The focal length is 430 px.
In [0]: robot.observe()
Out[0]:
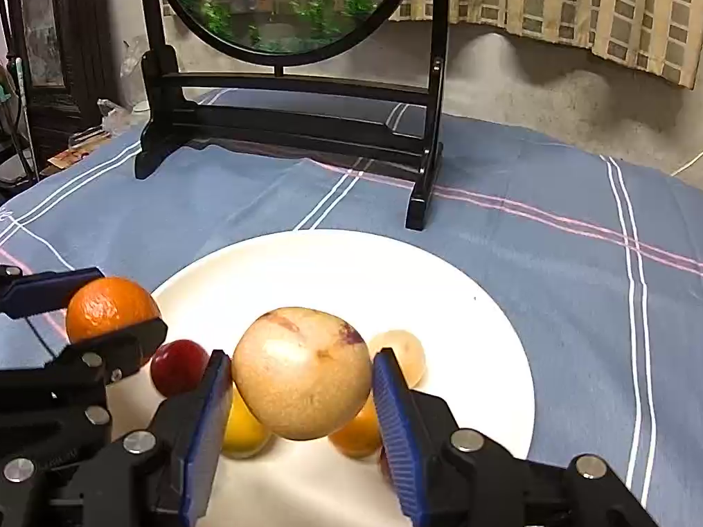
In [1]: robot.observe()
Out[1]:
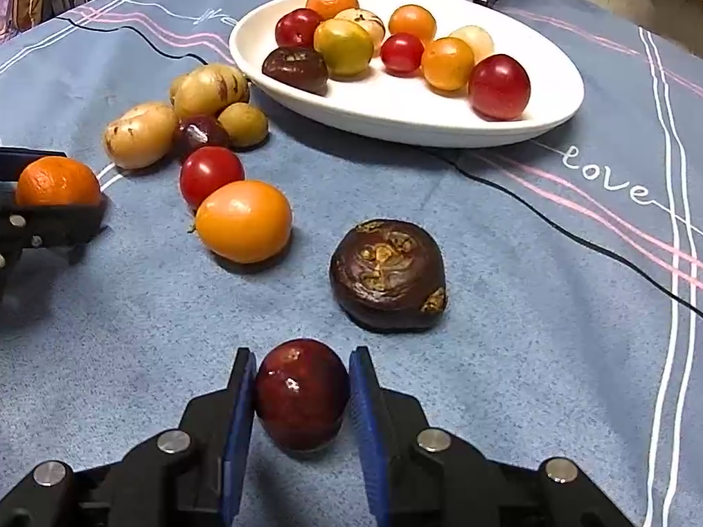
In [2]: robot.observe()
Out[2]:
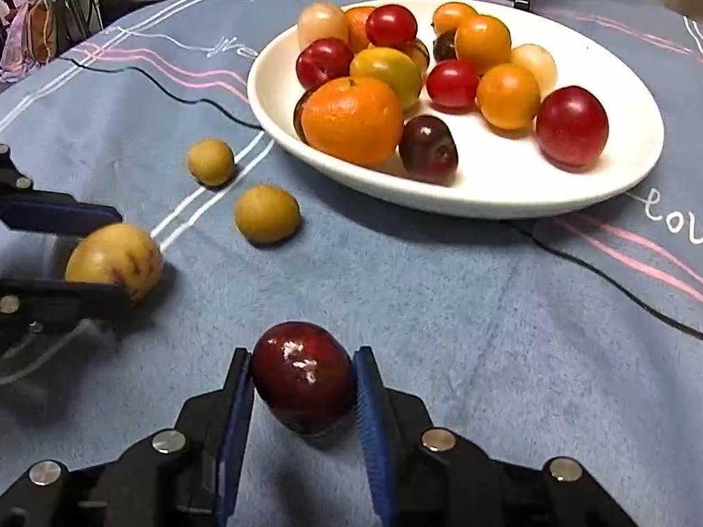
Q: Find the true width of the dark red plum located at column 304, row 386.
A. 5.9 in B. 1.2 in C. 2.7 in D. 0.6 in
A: B. 1.2 in
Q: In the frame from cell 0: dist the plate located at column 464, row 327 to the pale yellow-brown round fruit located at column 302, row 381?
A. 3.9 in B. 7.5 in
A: B. 7.5 in
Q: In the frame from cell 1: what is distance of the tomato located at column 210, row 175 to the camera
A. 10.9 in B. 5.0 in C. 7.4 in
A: C. 7.4 in
